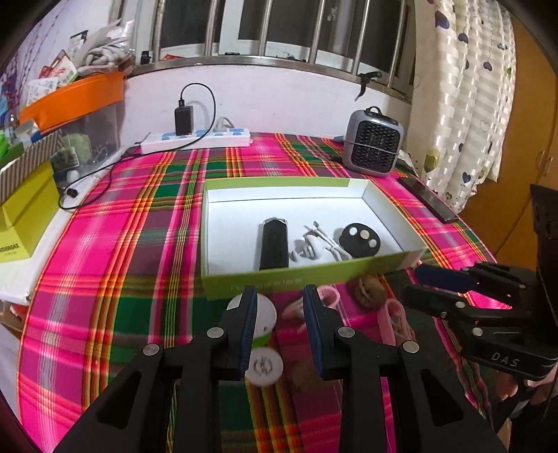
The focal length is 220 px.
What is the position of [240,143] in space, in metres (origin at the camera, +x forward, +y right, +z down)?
(0.439, -0.085, -0.208)

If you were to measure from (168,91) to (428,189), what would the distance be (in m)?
0.699

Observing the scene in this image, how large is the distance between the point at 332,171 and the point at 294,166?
78mm

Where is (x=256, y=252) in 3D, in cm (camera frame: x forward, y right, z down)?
(22.0, -2.3, 1.6)

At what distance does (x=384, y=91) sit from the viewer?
0.513 meters

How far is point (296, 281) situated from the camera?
0.179 meters

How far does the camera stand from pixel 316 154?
1.529 ft

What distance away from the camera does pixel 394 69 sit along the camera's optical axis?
0.466 metres

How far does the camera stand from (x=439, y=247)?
271 mm

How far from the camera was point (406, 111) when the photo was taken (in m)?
0.564

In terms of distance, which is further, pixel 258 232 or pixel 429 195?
pixel 429 195

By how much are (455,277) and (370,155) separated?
0.324 metres

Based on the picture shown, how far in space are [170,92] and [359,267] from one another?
0.581 meters

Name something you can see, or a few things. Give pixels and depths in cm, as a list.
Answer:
- black cylinder [274, 246]: 19.9 cm

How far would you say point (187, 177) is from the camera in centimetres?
32.2

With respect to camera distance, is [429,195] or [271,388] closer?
[271,388]

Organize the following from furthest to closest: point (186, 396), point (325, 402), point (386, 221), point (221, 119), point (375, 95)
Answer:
point (375, 95) → point (221, 119) → point (386, 221) → point (325, 402) → point (186, 396)

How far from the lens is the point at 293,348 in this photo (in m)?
0.152
